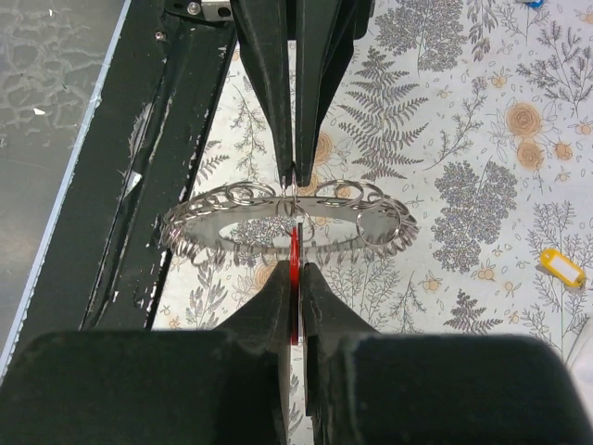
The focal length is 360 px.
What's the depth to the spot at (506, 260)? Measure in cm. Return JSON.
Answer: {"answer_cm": 37.9}
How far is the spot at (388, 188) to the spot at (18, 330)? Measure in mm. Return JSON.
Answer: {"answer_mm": 403}
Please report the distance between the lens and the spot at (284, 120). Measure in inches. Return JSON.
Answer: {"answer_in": 5.3}
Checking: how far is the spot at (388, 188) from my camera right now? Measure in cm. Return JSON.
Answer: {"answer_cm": 38.7}
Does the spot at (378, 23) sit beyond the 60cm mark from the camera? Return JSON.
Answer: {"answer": false}
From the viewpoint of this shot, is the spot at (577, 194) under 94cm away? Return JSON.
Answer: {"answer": true}
